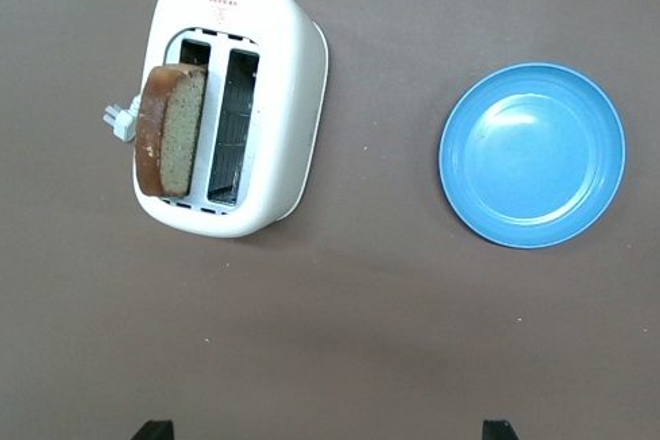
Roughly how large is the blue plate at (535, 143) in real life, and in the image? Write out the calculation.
Real size: about 19.8 cm
Edges: (439, 155), (624, 155)
Apparent size = 624 - 439 = 185 px
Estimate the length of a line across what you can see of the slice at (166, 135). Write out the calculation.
Real size: about 9.8 cm
Edges: (157, 195), (177, 65)
Apparent size = sqrt((177 - 157)^2 + (195 - 65)^2) = 132 px
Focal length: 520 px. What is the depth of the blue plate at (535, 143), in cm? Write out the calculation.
Distance from the camera = focal length * real size / apparent size = 520 * 19.8 / 185 = 55.7 cm
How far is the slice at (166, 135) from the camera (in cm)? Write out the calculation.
Distance from the camera = focal length * real size / apparent size = 520 * 9.8 / 132 = 38.6 cm
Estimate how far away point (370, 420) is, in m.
0.651
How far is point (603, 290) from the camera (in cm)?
60.5
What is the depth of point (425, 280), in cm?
61.5
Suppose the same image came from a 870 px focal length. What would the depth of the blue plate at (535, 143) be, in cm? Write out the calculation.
Distance from the camera = focal length * real size / apparent size = 870 * 19.8 / 185 = 93.1 cm
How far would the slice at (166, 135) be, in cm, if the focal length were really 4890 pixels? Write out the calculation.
Distance from the camera = focal length * real size / apparent size = 4890 * 9.8 / 132 = 363.0 cm
